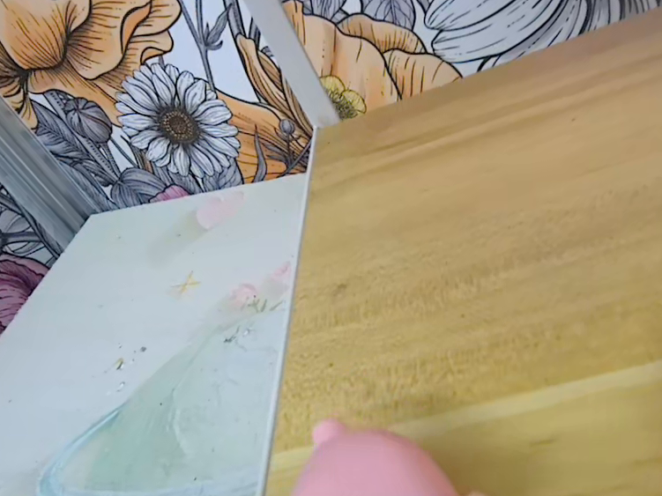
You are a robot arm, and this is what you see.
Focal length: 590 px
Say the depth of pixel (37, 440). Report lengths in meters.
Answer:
0.463
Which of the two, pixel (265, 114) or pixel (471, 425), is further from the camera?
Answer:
pixel (265, 114)
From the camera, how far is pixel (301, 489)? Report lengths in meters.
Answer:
0.097
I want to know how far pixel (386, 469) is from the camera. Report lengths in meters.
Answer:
0.092
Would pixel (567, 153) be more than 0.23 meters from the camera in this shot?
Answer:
no
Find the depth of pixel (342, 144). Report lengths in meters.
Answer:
0.229
